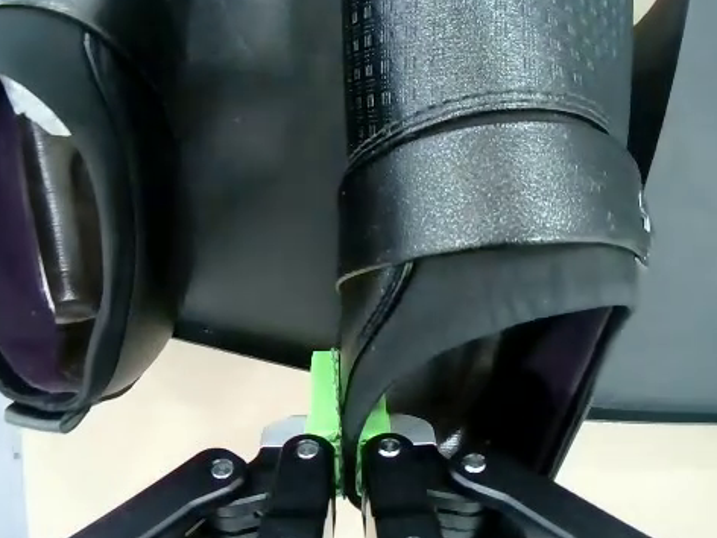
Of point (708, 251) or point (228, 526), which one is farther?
point (708, 251)

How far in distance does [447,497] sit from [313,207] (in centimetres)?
14.0

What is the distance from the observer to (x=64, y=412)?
0.139 m

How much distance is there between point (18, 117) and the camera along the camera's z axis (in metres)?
0.161

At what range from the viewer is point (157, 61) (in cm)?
13.3

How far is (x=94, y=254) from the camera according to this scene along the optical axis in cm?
18.3

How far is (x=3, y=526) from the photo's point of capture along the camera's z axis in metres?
1.265

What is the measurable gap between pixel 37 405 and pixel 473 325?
126 millimetres

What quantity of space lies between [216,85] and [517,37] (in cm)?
12.9

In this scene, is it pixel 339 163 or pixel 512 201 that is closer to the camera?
pixel 512 201

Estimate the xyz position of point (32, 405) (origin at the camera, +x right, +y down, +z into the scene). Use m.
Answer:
(-0.096, 0.042, 0.140)

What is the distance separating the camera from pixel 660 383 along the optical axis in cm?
25.4

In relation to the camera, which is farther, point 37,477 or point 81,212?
point 37,477

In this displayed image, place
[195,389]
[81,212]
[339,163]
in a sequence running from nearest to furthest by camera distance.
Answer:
[81,212] < [339,163] < [195,389]

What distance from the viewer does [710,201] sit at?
214 millimetres

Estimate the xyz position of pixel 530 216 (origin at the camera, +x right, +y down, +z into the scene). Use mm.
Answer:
(31, -9, 94)

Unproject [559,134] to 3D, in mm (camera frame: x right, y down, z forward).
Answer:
(38, -25, 97)

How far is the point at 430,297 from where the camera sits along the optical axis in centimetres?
10.1

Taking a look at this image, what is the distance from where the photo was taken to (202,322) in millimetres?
230

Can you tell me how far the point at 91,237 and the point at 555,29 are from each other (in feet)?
0.534

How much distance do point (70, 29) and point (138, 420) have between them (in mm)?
258

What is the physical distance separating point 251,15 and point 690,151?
18.9 centimetres

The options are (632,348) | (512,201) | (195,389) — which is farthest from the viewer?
(195,389)
